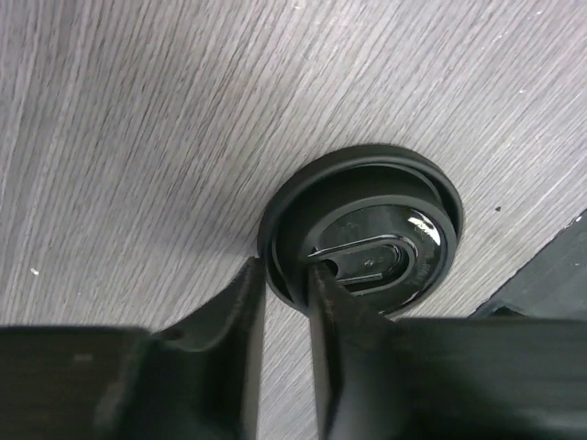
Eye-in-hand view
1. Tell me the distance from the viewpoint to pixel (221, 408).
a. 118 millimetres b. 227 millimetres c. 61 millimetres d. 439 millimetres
c.
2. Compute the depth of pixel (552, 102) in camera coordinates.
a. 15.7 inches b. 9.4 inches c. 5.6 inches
c.
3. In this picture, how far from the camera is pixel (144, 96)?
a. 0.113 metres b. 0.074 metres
a.
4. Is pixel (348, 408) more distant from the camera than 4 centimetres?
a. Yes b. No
a.
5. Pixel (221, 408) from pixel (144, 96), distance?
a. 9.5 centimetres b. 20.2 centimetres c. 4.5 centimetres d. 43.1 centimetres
a.
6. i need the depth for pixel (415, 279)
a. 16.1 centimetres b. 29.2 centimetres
a.
